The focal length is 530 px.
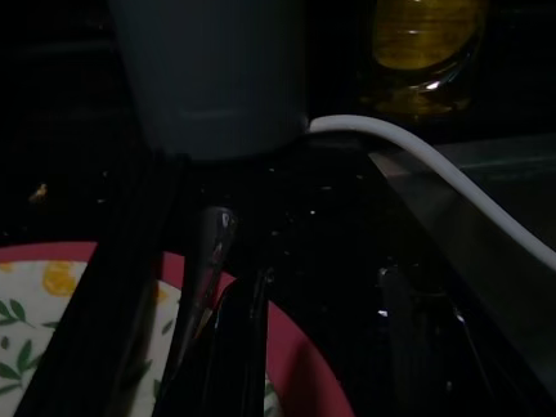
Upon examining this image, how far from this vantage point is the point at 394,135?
327 mm

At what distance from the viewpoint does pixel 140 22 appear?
0.27m

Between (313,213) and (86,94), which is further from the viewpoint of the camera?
(86,94)

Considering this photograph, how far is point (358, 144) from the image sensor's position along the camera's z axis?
12.69 inches

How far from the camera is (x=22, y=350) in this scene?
0.571 feet

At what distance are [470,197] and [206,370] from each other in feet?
0.92

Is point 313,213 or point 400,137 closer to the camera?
point 313,213

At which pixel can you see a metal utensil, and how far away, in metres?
(207, 252), 0.190 metres

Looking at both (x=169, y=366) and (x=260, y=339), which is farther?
(x=169, y=366)

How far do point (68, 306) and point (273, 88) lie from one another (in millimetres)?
170

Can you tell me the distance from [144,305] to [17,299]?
53 millimetres

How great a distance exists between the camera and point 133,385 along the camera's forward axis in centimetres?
15.8

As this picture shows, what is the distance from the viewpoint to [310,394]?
0.448 feet

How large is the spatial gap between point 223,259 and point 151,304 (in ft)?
0.10

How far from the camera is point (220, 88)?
279 millimetres

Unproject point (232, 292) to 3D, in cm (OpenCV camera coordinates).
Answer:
(-0.9, 1.6, 9.9)

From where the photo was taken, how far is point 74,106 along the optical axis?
39.3cm

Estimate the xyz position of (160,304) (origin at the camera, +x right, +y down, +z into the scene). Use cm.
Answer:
(-4.2, 3.4, 18.3)
